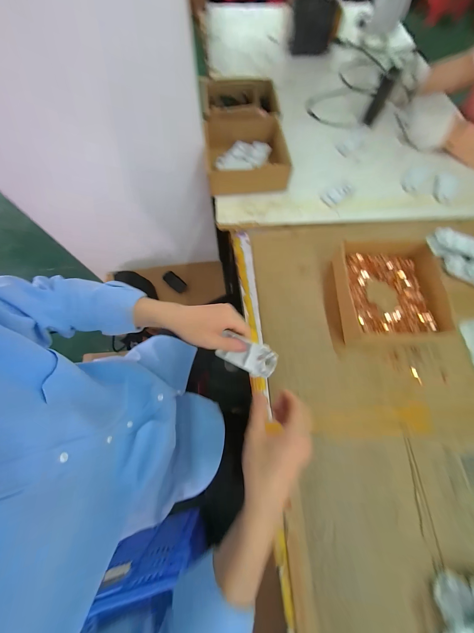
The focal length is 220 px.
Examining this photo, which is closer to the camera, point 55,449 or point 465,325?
point 55,449

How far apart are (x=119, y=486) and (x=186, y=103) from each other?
690mm

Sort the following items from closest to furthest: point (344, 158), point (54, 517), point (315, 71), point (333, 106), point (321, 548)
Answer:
1. point (54, 517)
2. point (321, 548)
3. point (344, 158)
4. point (333, 106)
5. point (315, 71)

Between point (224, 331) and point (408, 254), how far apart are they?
0.44 metres

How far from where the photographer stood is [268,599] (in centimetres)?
91.3

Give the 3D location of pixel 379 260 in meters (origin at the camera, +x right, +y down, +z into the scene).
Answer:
(0.319, -0.125, 0.496)

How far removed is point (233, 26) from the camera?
85.7 centimetres

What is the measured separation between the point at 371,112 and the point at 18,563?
109.0 cm

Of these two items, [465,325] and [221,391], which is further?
[221,391]

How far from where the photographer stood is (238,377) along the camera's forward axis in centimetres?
111.1

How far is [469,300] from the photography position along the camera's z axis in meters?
0.48

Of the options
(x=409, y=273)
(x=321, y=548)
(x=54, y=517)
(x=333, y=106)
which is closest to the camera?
(x=54, y=517)

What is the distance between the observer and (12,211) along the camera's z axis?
1.45m

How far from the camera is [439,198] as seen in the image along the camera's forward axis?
57.9cm

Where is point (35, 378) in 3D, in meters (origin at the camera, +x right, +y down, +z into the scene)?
(-0.244, 0.075, 0.269)

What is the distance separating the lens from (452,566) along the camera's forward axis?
1.060ft

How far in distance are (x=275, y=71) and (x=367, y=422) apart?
1.12 m

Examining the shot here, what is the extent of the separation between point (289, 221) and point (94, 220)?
607 mm

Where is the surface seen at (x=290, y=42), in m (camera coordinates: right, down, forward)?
(0.195, -0.994, 0.804)

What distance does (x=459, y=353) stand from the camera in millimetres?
419

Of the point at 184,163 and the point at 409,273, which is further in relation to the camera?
the point at 184,163

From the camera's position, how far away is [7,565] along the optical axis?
0.17 metres

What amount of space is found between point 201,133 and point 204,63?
62.6cm
